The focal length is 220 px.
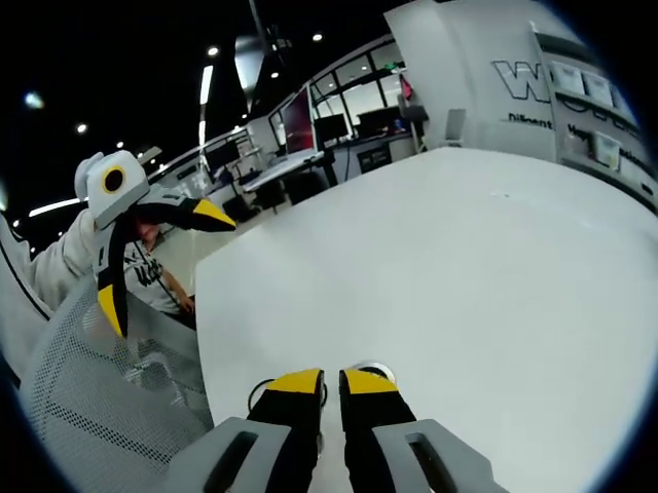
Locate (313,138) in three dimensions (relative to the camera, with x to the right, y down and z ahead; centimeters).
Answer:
(-5.7, -36.3, 58.0)

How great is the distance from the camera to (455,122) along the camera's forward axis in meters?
1.443

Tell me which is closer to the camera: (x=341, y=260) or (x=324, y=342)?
(x=324, y=342)

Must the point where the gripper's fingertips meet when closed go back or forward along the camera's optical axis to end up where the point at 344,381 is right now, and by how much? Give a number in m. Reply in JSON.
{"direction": "back", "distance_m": 0.032}

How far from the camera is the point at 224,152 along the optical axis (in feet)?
8.423

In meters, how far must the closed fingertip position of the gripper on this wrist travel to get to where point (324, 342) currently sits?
0.079

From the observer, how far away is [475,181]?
41.5 centimetres

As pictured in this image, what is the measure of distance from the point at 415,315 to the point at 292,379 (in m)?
0.145

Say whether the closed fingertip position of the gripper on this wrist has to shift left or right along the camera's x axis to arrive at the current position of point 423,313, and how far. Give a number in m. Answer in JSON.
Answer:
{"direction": "right", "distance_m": 0.084}

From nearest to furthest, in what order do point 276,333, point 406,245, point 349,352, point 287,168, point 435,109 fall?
point 349,352
point 276,333
point 406,245
point 287,168
point 435,109

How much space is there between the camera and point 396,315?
202 mm

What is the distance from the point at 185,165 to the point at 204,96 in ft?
6.185

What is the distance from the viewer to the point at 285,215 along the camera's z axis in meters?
0.550

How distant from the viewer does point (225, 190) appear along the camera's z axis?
2.932 metres

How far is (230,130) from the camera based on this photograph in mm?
3831

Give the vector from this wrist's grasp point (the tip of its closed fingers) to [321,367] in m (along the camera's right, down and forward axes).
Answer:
(-0.014, 0.035, 0.053)

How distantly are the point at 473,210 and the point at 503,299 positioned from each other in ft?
0.683

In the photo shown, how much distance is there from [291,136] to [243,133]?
14.131 feet

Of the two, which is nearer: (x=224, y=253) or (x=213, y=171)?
(x=224, y=253)

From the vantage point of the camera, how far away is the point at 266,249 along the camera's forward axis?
1.360 feet

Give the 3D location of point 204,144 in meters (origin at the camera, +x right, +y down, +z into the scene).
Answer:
(-2.774, -2.496, 3.651)

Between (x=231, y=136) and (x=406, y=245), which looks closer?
(x=406, y=245)

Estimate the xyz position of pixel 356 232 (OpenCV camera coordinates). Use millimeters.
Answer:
(40, -44, 361)

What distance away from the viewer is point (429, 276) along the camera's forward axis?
229 millimetres

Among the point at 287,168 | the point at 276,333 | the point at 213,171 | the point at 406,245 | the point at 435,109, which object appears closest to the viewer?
the point at 276,333

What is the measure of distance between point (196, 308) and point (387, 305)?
0.307 m

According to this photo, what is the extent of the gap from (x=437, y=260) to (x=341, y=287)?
12.3cm
